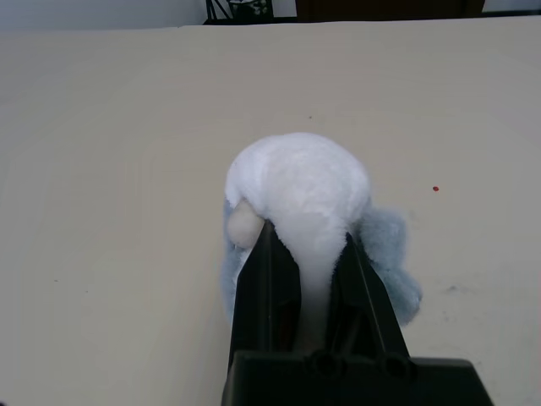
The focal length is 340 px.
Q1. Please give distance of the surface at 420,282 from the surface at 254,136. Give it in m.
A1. Looks like 0.210 m.

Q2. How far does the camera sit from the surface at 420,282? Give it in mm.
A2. About 225 mm from the camera.

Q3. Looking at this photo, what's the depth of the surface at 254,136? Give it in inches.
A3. Roughly 13.7 in.

